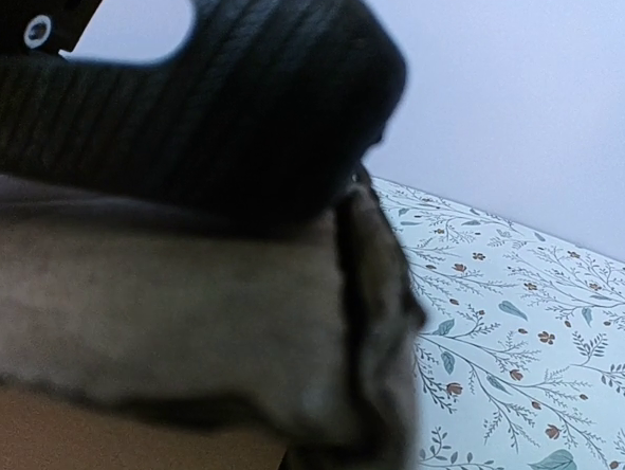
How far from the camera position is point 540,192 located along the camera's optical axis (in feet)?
1.410

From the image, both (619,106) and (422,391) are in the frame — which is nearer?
(422,391)

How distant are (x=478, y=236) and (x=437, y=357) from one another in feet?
0.757

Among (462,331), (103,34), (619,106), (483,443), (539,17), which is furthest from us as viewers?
(103,34)

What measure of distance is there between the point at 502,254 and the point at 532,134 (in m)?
0.178

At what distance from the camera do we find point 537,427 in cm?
18.1

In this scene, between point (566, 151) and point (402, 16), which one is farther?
point (402, 16)

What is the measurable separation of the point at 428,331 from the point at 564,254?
253mm

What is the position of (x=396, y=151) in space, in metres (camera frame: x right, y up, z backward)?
(0.142, 0.141, -0.592)

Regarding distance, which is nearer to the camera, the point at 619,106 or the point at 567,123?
the point at 619,106

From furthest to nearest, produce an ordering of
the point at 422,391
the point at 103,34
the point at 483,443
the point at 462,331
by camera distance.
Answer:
1. the point at 103,34
2. the point at 462,331
3. the point at 422,391
4. the point at 483,443

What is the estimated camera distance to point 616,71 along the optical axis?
0.300m

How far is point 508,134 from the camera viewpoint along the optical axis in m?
0.440

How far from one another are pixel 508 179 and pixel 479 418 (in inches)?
14.72

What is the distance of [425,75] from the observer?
1.654 ft

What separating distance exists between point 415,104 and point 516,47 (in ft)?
0.627

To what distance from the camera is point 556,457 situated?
0.157 meters

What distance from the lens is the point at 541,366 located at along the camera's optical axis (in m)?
0.228

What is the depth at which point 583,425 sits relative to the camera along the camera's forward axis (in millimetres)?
173

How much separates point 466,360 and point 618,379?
137mm

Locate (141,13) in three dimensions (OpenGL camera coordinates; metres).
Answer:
(-0.306, 0.391, -0.507)

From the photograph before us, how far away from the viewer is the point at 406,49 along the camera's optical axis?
512mm

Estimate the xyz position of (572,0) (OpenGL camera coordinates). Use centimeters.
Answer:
(32.7, 29.8, -30.5)
